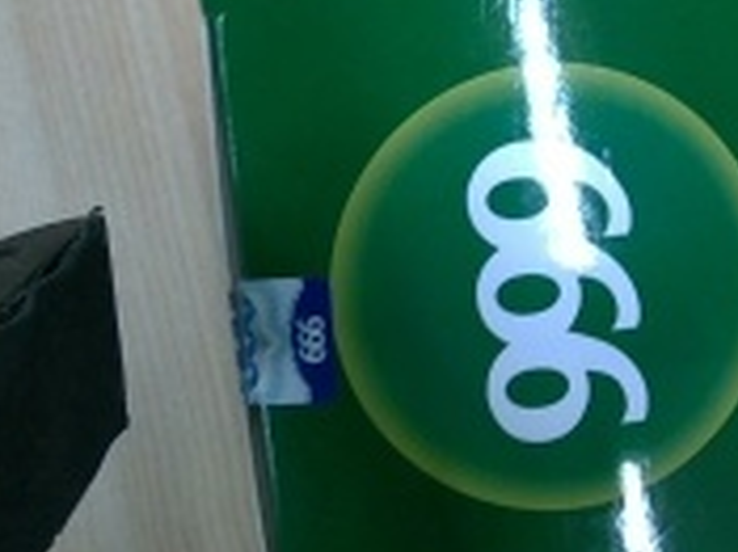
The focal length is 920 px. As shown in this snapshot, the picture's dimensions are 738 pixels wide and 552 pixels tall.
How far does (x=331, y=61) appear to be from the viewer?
0.350 ft

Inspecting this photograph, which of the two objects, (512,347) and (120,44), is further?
(120,44)

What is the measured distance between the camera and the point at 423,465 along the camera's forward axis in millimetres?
112

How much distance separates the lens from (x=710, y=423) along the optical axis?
0.11m

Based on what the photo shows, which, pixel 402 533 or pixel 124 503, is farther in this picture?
pixel 124 503

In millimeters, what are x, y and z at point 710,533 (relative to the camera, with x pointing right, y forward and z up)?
(42, 113, -32)

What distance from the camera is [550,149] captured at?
107 millimetres

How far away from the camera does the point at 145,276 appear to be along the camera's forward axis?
18.6 cm

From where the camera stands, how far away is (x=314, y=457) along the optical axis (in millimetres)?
113

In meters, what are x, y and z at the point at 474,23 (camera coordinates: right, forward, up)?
(0.013, 0.105, 0.030)

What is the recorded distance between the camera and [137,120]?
0.596ft

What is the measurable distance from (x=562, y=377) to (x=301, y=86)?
4.7 cm

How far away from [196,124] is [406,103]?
85 mm

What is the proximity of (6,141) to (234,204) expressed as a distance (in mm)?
92

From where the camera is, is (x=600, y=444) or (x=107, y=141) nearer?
(x=600, y=444)

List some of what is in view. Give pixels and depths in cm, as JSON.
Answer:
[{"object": "green box", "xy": [537, 301], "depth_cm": 10.9}]

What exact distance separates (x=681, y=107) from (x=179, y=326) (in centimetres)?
11.4

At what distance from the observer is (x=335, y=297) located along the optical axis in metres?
0.11
